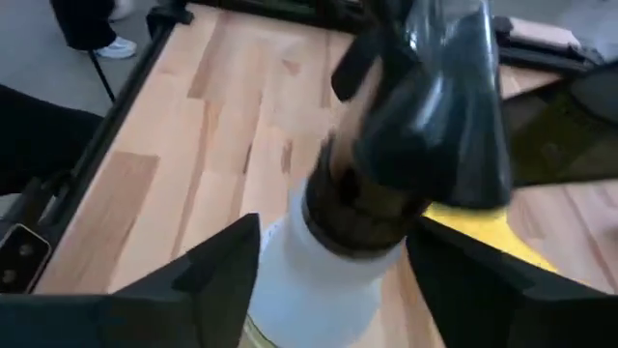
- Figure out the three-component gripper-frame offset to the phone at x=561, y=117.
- 5.8 inches right, then 0.9 inches up, then 3.8 inches forward
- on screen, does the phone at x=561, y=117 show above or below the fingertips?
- above
